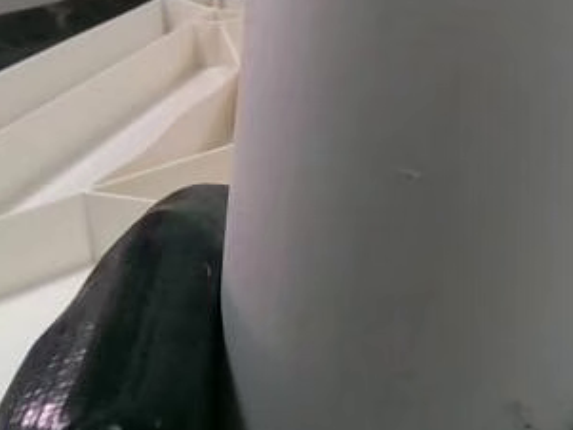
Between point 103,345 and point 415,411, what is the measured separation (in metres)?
0.02

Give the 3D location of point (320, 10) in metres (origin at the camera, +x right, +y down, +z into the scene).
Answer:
(0.003, -0.015, 0.055)

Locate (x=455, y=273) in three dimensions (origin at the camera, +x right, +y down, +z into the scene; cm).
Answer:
(1.2, 0.4, 5.6)

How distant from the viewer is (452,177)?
0.05 meters

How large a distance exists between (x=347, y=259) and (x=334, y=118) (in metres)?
0.01

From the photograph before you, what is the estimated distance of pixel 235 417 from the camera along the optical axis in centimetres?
6.6

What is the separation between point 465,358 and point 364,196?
0.01 metres

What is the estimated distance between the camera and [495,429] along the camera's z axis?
61 millimetres

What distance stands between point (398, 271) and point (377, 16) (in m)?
0.02

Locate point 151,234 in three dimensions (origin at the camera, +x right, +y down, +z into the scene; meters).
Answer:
(-0.013, 0.002, 0.072)

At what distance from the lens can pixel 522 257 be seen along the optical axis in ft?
0.18

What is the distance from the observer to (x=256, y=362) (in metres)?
0.06

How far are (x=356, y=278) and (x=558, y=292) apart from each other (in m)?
0.02

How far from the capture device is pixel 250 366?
63mm

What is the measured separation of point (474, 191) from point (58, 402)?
3.4 cm

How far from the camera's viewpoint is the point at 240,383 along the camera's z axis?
0.211ft

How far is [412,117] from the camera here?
5.4cm

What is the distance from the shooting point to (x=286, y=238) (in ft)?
0.20
